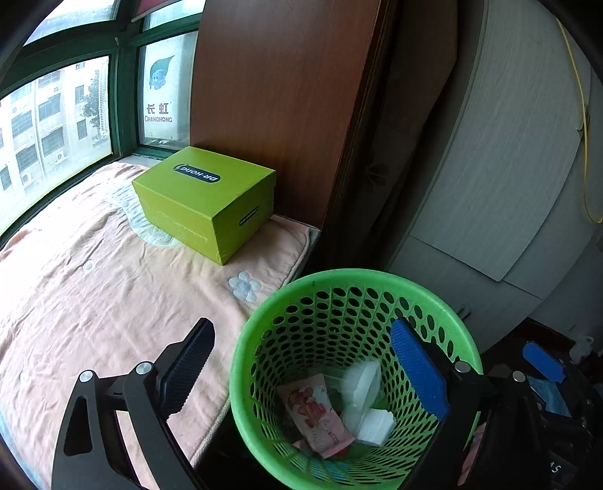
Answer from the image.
I'd like the distance from the camera to the surface at (231, 265).
=> Its depth is about 317 millimetres.
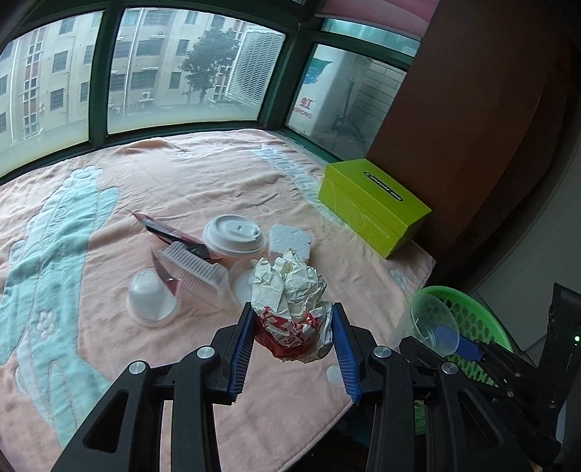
I'd like the distance from the camera to the surface at (284, 160).
=> Its depth is about 633 millimetres.
